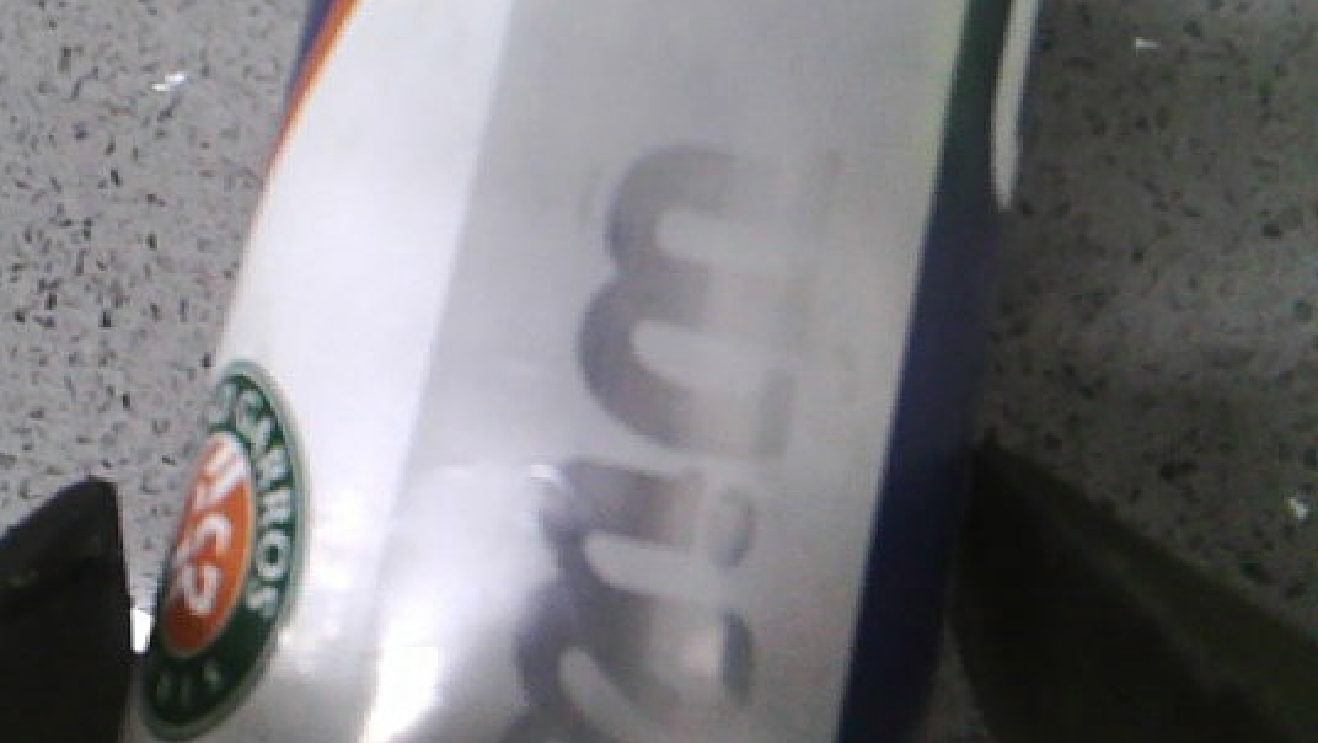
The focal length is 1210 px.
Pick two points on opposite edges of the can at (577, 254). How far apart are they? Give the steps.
Physical size ≈ 6.4 cm
Opposite edges: (262, 203), (983, 320)
Apparent size = √((983 − 262)² + (320 − 203)²) = 730 px
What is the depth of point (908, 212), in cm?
10.0
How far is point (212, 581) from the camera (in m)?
0.099
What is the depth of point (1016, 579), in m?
0.103
